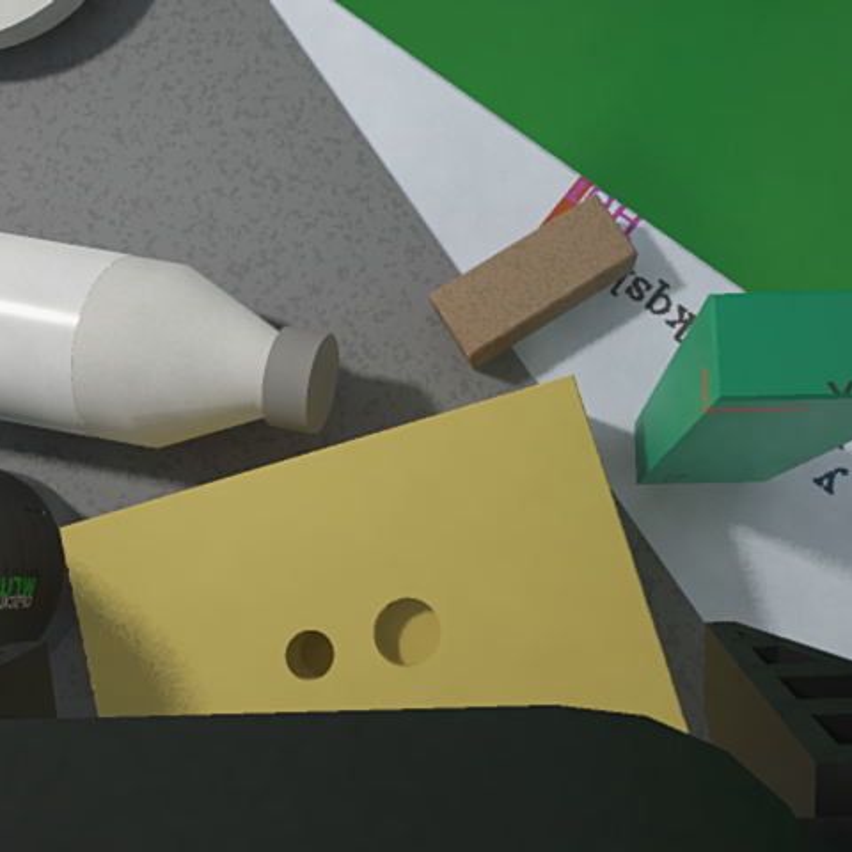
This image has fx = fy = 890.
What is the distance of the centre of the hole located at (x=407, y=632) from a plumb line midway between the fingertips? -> approx. 0.4 inches
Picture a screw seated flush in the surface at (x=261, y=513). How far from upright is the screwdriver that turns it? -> approx. 0 degrees
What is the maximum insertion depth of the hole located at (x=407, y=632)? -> approx. 0.3 inches
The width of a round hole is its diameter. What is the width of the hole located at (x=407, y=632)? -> approx. 0.7 inches
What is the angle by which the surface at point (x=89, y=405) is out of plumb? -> approx. 40 degrees
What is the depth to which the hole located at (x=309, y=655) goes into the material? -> approx. 0.6 inches
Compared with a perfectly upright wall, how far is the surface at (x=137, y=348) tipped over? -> approx. 63 degrees
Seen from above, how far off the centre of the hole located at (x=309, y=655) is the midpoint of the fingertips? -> approx. 1.4 inches
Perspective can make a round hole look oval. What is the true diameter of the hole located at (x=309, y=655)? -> approx. 0.5 inches
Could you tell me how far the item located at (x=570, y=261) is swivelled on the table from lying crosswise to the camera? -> approx. 31 degrees
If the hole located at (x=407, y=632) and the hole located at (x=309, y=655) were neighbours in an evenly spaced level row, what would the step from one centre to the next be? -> approx. 1.0 inches
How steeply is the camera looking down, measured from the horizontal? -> approx. 77 degrees
